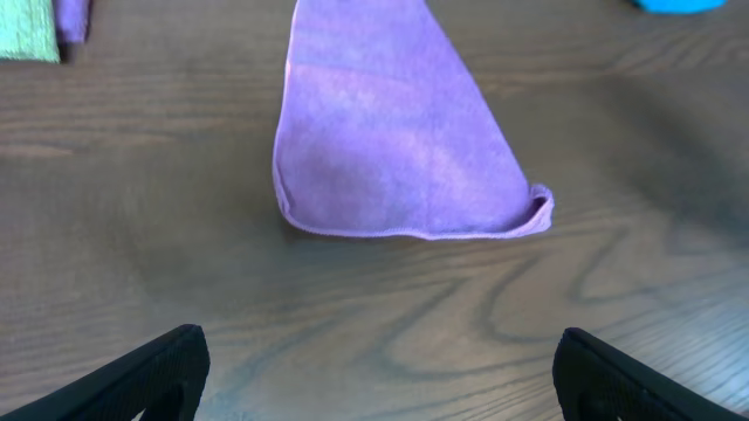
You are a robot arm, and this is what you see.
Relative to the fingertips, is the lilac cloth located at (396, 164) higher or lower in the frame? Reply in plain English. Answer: In the frame, the lilac cloth located at (396, 164) appears higher than the fingertips.
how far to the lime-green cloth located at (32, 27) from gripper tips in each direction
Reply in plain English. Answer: 10 inches to the left, 3 inches up and 10 inches forward, relative to the hand.
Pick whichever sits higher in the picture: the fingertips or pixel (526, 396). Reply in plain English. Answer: In the picture, the fingertips appear higher than pixel (526, 396).
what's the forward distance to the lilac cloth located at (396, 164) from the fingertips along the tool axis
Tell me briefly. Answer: 10 inches along the approach axis.
